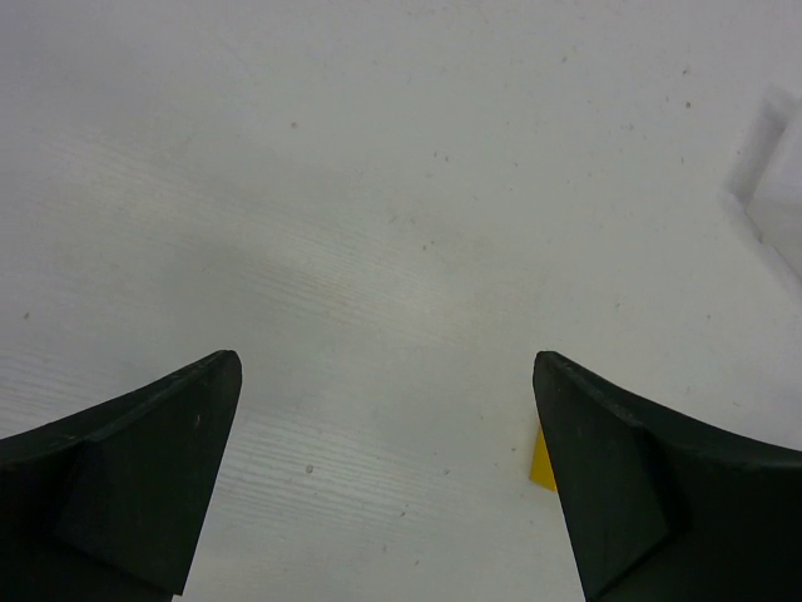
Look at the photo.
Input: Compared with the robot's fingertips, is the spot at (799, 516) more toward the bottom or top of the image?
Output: Bottom
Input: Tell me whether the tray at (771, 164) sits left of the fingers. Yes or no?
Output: No
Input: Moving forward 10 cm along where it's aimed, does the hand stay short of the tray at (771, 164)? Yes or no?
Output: Yes
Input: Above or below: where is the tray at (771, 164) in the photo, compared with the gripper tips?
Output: Above
